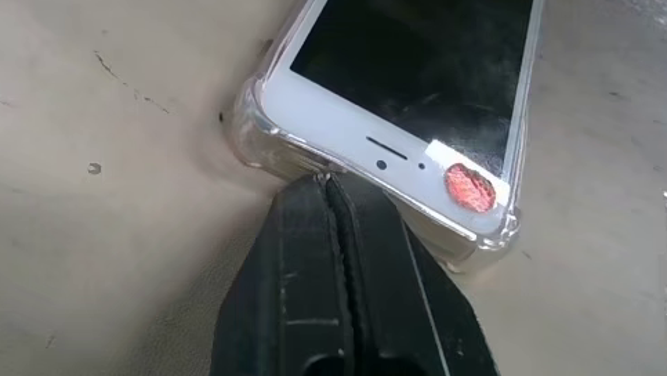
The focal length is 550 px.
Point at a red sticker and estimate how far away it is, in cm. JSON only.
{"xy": [472, 191], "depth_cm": 10.8}
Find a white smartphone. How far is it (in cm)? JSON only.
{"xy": [398, 75], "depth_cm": 11.7}
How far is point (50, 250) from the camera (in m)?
0.086
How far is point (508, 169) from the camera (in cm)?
11.4
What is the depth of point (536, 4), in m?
0.153
